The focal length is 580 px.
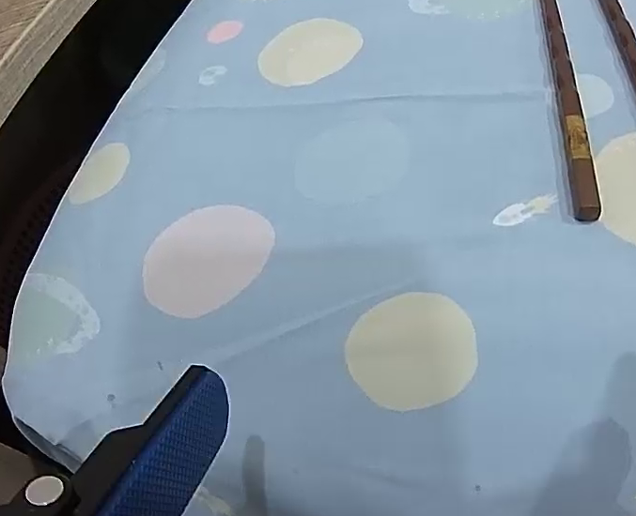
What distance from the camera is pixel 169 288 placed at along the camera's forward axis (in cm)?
19.2

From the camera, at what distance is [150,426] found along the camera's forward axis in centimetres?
9.9

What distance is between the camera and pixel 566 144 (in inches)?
6.72

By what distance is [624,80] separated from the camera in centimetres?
17.9

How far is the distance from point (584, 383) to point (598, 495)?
29 millimetres

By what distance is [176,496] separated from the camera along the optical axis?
9.8 centimetres

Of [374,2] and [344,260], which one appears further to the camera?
[374,2]

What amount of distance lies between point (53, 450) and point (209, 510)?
0.232ft

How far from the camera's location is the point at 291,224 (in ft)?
0.626

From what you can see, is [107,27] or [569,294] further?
[107,27]

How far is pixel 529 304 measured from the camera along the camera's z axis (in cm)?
14.8

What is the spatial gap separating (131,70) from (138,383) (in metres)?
0.532

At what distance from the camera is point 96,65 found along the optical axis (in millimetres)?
638

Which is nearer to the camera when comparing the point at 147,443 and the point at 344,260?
the point at 147,443

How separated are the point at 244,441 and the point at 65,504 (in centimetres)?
8.1

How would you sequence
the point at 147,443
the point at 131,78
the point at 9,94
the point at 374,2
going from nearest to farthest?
the point at 147,443 → the point at 9,94 → the point at 374,2 → the point at 131,78

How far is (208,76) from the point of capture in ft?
0.845

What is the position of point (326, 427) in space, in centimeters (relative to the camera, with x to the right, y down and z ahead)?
(0.1, 4.5, 14.8)

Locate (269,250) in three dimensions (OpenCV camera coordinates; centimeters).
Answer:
(-1.6, -0.2, 18.8)

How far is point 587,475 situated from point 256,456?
3.34 inches

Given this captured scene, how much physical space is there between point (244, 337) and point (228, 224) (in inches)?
1.79

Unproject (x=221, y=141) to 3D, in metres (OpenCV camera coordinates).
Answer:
(-0.040, -0.046, 0.227)

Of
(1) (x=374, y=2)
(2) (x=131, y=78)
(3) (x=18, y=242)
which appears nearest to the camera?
(1) (x=374, y=2)
